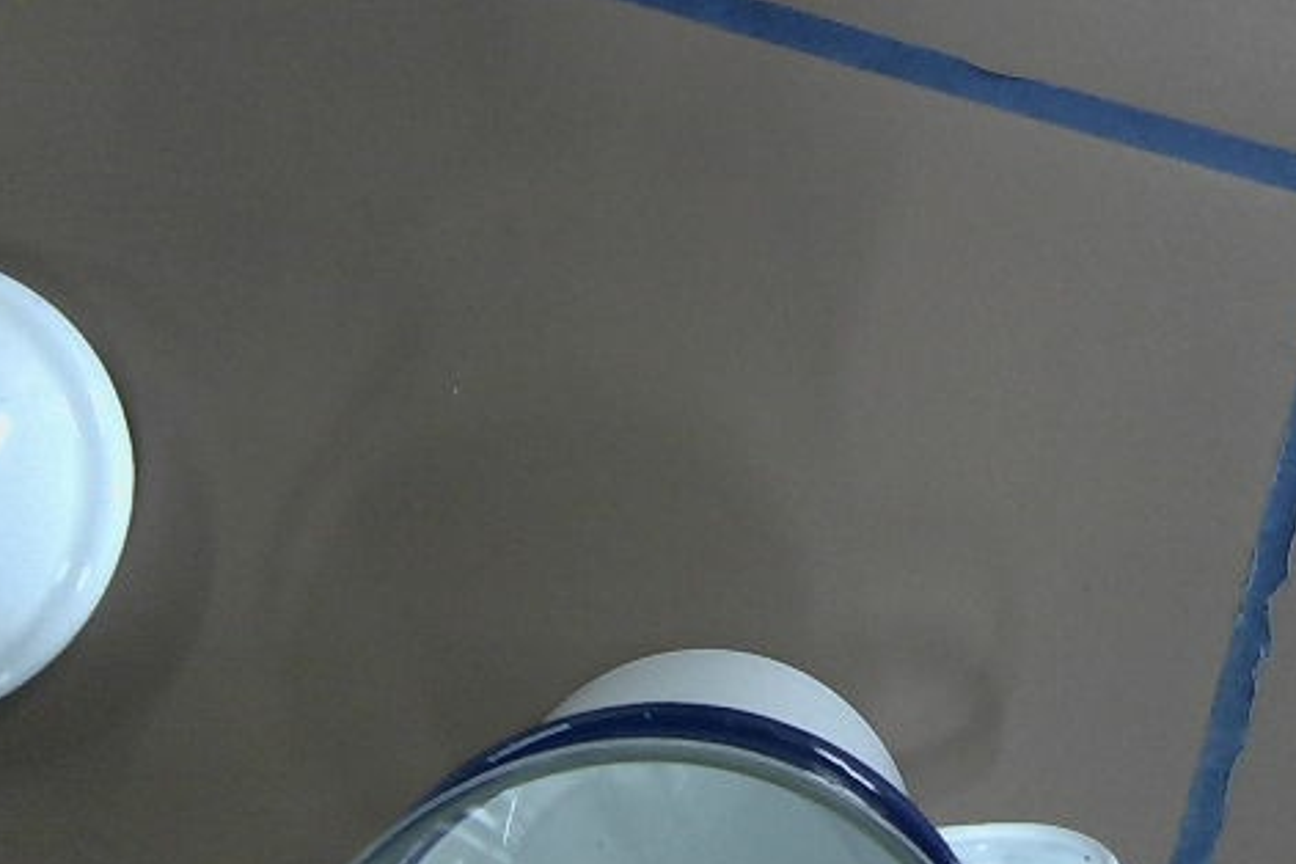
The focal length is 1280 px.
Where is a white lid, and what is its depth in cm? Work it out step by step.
Location: (45, 452)
Edge pixels: (45, 301), (45, 664)
Size in pixels = 664 − 301 = 363 px
Actual size ≈ 8.1 cm
Depth = focal length × actual size ÷ size in pixels = 1280 × 8.1 ÷ 363 = 28.6 cm
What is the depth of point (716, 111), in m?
0.306
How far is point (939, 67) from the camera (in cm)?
30.8
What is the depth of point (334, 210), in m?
0.302
